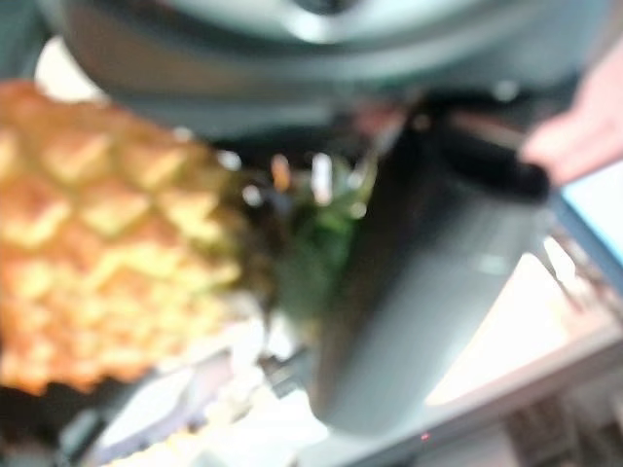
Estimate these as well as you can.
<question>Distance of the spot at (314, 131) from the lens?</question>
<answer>Its depth is about 2.4 inches.</answer>
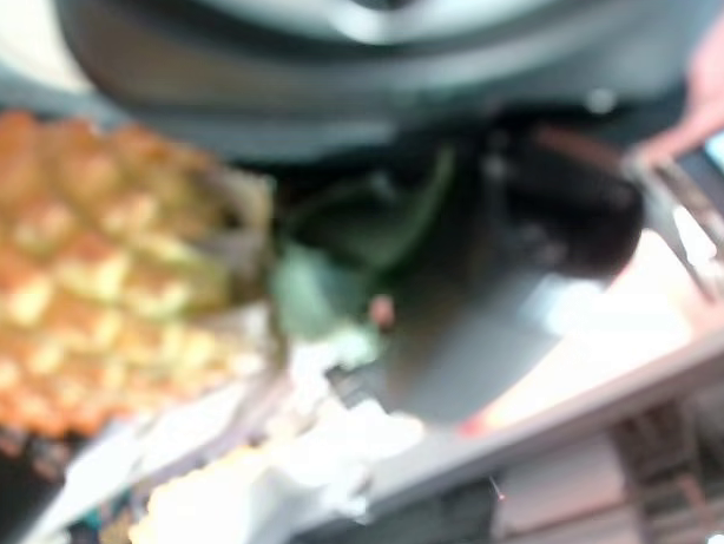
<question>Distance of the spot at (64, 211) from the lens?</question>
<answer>Its depth is about 3.9 inches.</answer>
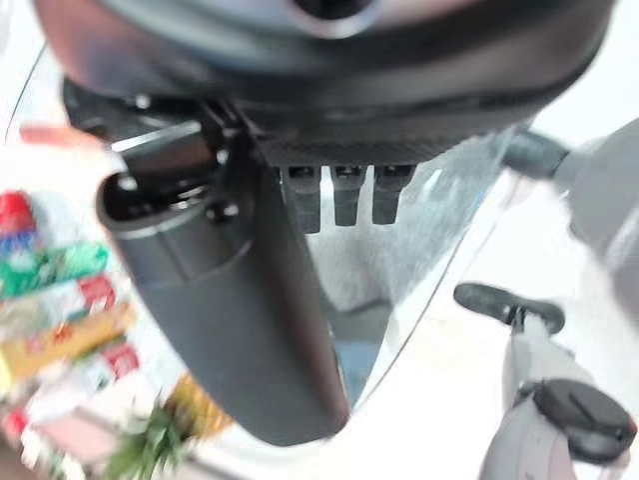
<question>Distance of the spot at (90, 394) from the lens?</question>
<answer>Its depth is about 18.2 inches.</answer>
